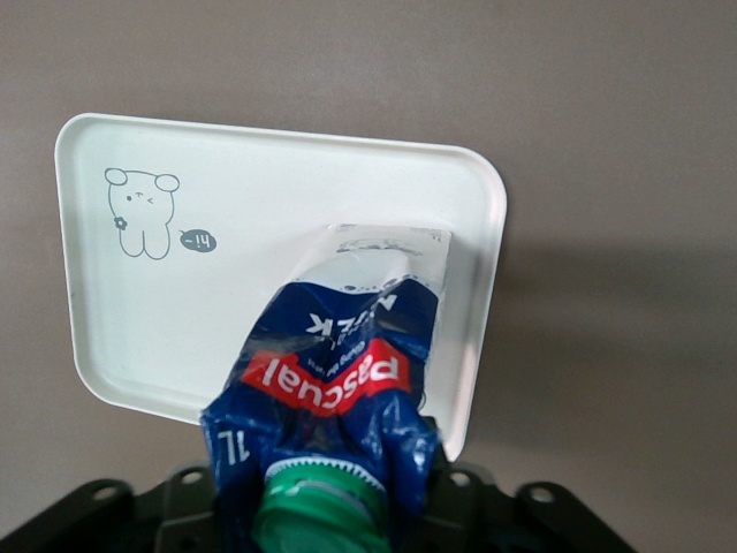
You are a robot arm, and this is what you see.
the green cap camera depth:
92 millimeters
